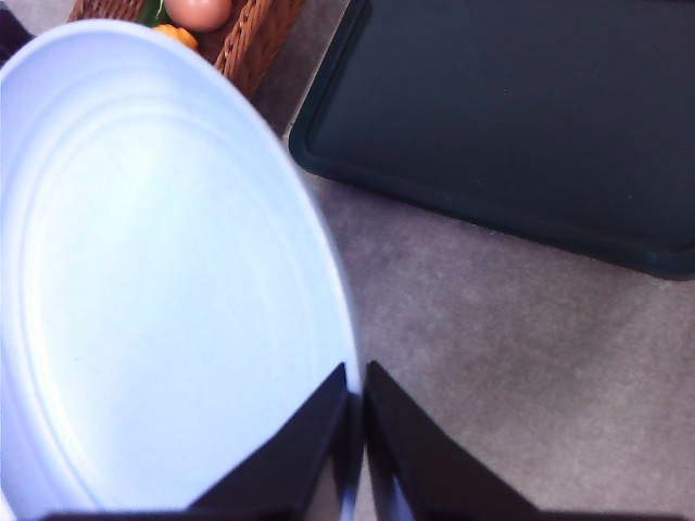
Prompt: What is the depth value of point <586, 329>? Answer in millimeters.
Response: 250

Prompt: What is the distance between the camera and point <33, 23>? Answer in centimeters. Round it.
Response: 56

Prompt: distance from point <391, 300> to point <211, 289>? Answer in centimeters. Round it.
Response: 16

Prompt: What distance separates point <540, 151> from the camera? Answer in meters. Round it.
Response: 0.28

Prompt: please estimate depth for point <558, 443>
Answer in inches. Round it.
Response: 9

